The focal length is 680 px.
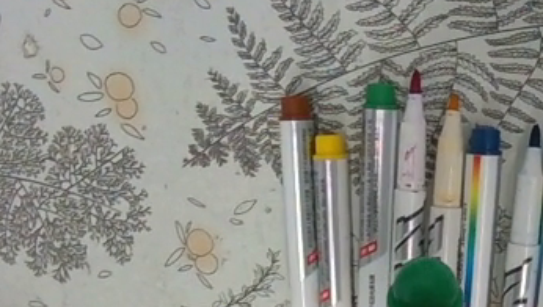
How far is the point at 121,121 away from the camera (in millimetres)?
255

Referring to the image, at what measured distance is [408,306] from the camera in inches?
3.93

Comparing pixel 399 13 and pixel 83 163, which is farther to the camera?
pixel 83 163

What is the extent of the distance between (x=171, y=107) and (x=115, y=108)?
0.022 meters

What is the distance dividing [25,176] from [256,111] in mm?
94

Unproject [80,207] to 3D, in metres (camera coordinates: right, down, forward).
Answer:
(-0.066, 0.020, 0.264)

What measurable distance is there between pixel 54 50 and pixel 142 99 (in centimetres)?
3.7

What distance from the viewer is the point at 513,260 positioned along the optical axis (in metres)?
0.193

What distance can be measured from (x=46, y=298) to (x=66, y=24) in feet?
0.327

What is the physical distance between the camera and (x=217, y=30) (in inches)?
9.37

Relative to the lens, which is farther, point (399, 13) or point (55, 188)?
point (55, 188)

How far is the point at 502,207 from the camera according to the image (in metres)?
0.202

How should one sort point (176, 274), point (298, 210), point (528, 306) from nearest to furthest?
point (528, 306), point (298, 210), point (176, 274)

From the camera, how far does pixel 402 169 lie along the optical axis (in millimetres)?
205

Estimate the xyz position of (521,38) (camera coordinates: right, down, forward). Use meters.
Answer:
(0.074, -0.035, 0.198)

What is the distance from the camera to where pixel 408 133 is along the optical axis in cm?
20.4

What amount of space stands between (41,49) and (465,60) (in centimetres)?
14.9

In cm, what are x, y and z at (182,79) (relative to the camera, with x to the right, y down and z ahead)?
(-2.8, -2.4, 24.4)

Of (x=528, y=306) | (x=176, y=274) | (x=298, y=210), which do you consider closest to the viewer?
(x=528, y=306)

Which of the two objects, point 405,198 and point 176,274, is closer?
point 405,198

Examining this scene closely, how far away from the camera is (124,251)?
10.15 inches

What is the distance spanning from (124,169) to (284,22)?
7.8 centimetres

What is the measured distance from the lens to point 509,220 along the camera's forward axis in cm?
20.2
